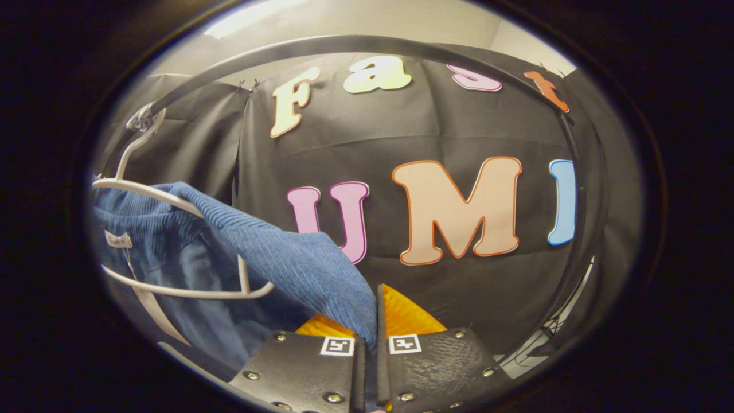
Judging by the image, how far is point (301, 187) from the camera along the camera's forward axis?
56.6 centimetres

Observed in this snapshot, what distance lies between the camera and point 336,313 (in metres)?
0.086

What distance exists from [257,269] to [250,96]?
121.1cm

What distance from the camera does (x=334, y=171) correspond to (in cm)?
52.4

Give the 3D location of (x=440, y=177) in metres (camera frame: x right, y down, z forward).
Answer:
(0.174, -0.092, 0.408)

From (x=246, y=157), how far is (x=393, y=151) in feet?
2.174

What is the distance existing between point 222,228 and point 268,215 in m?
0.591

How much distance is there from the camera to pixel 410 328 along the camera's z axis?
0.246 ft

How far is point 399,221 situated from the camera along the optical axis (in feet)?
1.529

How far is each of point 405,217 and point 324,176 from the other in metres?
0.276

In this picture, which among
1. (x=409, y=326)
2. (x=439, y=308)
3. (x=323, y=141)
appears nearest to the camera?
(x=409, y=326)

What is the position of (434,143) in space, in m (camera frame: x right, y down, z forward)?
(0.173, -0.200, 0.426)

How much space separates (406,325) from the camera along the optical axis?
7.8 centimetres

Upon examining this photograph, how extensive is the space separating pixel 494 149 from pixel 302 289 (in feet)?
1.722

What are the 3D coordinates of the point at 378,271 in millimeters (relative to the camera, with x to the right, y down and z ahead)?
(29, 196, 494)

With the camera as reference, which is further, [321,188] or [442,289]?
[321,188]

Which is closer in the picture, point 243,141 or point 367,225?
point 367,225

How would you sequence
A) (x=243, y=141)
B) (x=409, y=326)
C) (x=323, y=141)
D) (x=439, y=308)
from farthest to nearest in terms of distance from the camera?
(x=243, y=141) > (x=323, y=141) > (x=439, y=308) > (x=409, y=326)

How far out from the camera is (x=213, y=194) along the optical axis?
1.744ft

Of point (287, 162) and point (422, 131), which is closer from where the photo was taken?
point (422, 131)

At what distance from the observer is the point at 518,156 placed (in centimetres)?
35.0

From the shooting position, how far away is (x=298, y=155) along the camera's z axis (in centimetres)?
56.8

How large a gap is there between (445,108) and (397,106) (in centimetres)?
14.4
